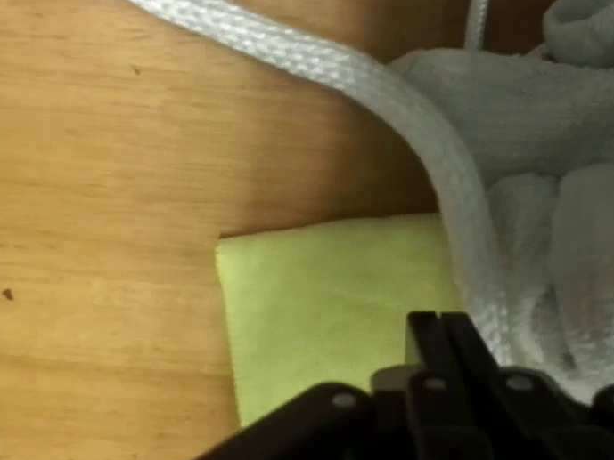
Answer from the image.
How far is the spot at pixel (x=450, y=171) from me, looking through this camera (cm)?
19.0 cm.
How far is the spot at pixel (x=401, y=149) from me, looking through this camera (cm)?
23.2 cm.
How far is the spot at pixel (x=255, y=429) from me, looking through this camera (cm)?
11.0 cm.
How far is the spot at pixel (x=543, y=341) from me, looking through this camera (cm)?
17.9 cm.
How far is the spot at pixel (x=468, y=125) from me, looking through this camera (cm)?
20.3 cm.
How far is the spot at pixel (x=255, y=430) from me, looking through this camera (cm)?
11.0 cm.
